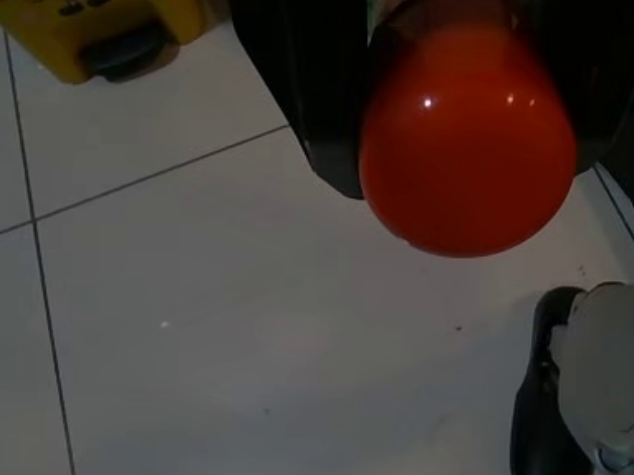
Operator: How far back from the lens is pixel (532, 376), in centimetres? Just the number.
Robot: 56.5
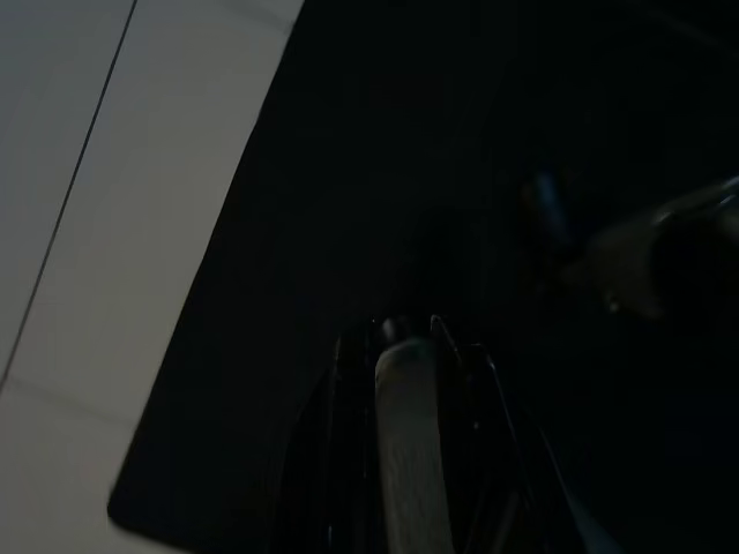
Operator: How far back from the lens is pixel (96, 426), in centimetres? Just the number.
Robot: 30.1
